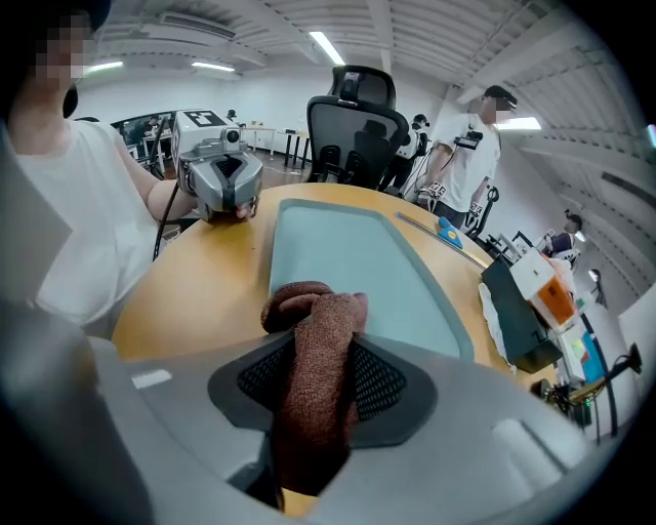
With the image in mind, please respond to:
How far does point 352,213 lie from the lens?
341 mm

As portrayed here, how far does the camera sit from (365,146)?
64.1 cm

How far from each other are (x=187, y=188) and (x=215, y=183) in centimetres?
9.0

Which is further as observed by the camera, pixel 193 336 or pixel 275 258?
pixel 275 258

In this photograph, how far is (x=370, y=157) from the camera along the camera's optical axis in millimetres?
666

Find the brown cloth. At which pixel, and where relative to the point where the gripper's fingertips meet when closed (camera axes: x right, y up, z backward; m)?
[315, 361], offset (0.002, 0.000, 0.036)

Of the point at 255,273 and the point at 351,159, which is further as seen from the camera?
the point at 351,159

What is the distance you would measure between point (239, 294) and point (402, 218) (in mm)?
430

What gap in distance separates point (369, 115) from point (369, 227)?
589 millimetres

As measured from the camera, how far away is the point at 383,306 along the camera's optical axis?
0.588 ft

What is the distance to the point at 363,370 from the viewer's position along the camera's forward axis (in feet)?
0.234

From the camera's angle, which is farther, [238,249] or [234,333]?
[238,249]

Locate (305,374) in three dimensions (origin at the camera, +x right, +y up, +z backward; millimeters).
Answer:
(-9, -58, -65)

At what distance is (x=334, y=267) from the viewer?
208mm

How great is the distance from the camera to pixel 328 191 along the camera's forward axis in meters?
0.417

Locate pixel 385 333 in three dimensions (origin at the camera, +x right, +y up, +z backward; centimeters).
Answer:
(6.7, -8.3, -15.2)

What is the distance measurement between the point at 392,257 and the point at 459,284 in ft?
0.553

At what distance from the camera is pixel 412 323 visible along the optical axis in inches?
6.63
